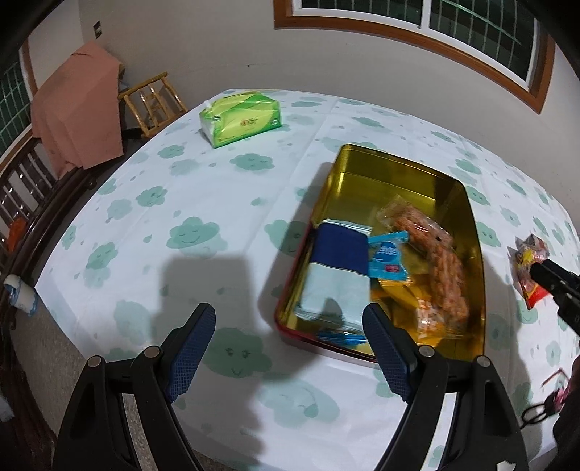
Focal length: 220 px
How far from the camera would you say the spot at pixel (286,127) is (mm)? Format: JSON

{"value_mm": 383}

Let me know the depth of the spot at pixel (148,320). Give it in mm. Format: JSON

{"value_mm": 188}

Given the spot at pixel (127,297) and the spot at pixel (436,300), return the one closer to the camera. Format: JSON

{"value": "spot at pixel (436,300)"}

Is the spot at pixel (206,378) more remote from the camera than the spot at pixel (169,347)? Format: JSON

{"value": true}

Looking at this photo, what's the depth of the spot at pixel (421,277) (mm)? Format: JSON

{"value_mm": 178}

